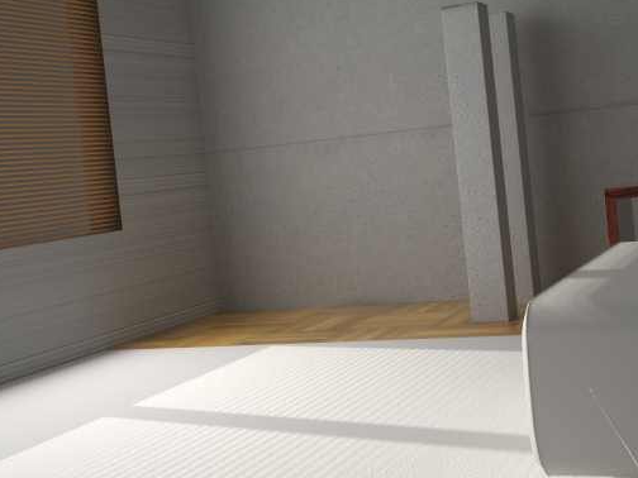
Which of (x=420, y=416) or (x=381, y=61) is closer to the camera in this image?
(x=420, y=416)

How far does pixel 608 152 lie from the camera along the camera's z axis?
6.53 m

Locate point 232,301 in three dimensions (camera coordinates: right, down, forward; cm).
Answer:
(-59, 43, 765)

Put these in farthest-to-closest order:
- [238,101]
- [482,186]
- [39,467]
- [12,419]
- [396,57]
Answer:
[238,101] → [396,57] → [482,186] → [12,419] → [39,467]

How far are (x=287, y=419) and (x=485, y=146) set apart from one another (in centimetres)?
229

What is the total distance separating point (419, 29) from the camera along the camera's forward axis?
6916 millimetres

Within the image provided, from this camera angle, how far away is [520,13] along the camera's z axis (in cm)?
665

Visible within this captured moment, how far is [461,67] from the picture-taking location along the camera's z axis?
5860mm

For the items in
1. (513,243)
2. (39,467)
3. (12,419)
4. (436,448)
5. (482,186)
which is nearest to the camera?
(436,448)

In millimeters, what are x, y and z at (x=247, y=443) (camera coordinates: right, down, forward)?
(-243, 695, 3836)

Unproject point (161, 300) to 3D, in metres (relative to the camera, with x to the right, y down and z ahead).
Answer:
(-0.98, 0.38, 7.00)

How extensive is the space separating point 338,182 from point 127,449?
11.7 feet

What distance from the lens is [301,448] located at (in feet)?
12.1

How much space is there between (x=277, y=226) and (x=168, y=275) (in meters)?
0.82

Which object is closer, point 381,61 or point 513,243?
point 513,243

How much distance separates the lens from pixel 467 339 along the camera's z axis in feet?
17.9

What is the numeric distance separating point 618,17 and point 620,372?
4.22m

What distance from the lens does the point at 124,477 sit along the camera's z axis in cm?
356

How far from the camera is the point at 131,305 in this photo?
21.9 ft

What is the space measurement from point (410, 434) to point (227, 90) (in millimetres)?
4234

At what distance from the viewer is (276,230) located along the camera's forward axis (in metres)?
7.46

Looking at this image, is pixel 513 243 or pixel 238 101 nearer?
pixel 513 243

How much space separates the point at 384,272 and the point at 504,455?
12.7 feet
